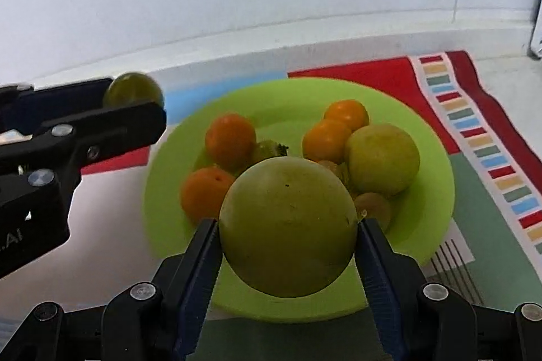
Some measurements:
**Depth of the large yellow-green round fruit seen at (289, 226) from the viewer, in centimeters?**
Roughly 9.4 cm.

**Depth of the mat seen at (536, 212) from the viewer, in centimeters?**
Roughly 20.4 cm.

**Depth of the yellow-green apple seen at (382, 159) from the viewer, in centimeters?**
Roughly 20.7 cm.

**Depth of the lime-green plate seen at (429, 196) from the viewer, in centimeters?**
Roughly 21.1 cm.

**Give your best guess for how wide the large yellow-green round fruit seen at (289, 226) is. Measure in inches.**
That'd be about 1.7 in.

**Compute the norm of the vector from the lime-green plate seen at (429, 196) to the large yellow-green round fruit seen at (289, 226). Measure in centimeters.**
It comes to 15.0 cm.

